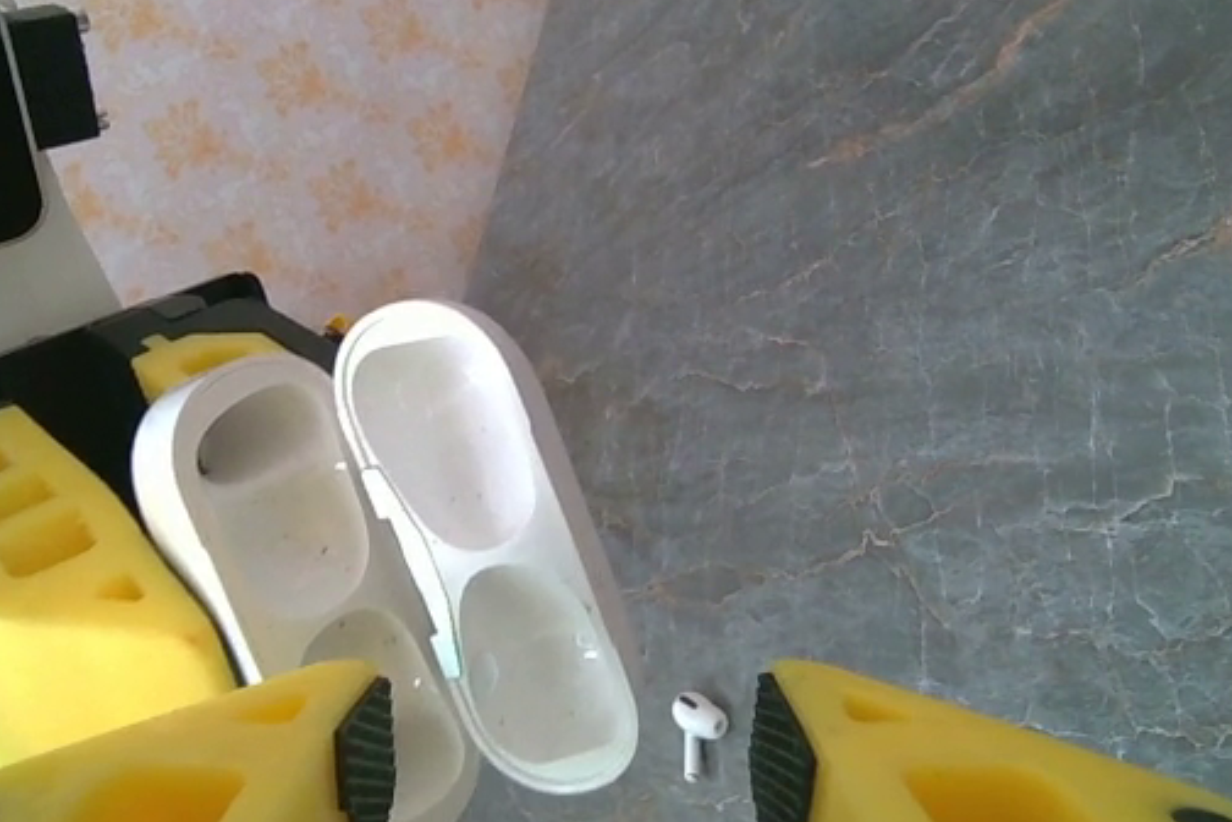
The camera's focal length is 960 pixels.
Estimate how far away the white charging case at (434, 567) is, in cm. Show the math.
Actual span ≈ 4.1 cm
Endpoints: (230, 644), (585, 511)
Span in pixels = √((585 - 230)² + (644 - 511)²) = 379 px
Depth = focal length × actual span / span in pixels = 960 × 4.1 / 379 = 10.4 cm
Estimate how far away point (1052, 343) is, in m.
0.30
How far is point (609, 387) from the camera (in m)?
0.51
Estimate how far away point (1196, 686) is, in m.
0.24
